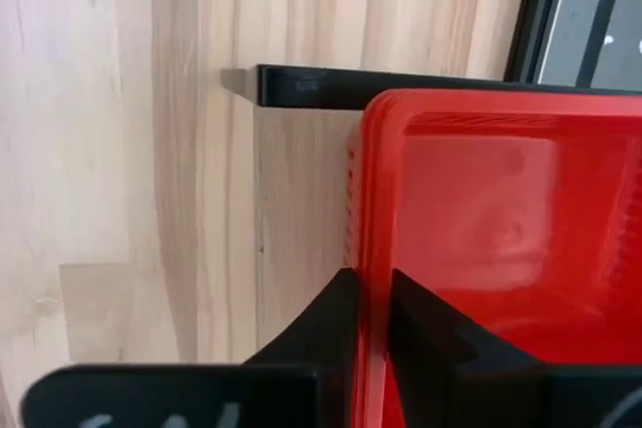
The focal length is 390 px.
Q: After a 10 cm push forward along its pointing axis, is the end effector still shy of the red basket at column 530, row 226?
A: no
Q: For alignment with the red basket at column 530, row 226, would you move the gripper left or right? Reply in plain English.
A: For alignment with the red basket at column 530, row 226, the direction of travel is right.
